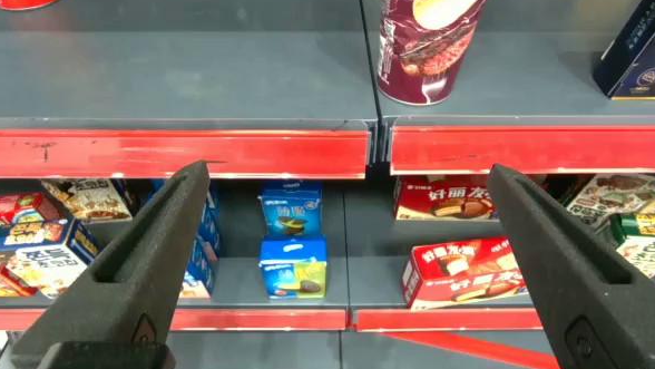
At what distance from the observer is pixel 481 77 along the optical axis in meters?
0.300

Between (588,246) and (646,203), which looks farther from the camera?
(646,203)

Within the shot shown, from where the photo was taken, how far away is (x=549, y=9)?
37.8cm

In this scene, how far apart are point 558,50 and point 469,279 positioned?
31.1cm

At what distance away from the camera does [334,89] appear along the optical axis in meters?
0.295

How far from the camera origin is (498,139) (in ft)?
0.883

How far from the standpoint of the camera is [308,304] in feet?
1.917

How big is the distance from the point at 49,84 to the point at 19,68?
4.5 centimetres

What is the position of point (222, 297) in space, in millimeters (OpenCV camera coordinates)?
(-172, 184, 592)

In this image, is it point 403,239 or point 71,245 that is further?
point 403,239

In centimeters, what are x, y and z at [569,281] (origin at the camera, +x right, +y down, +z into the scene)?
(5.5, 2.2, 8.3)

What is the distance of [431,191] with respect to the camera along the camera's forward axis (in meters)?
0.631

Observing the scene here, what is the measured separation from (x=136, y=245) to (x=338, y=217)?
60.2 cm

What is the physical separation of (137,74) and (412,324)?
1.736 feet

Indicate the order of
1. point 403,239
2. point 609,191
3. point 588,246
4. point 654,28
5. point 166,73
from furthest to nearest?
point 403,239 > point 609,191 > point 166,73 > point 654,28 > point 588,246

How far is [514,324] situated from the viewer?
593 millimetres

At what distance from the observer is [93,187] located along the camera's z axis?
59.1 centimetres

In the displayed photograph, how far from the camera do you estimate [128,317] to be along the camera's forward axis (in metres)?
0.070

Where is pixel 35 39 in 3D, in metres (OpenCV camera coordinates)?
(-0.285, -0.141, 0.350)

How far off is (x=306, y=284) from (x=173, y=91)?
1.161 feet

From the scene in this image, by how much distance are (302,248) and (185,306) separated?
23.3 centimetres

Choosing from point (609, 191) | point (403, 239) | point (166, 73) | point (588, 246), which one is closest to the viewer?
point (588, 246)

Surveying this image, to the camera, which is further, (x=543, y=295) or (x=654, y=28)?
(x=654, y=28)
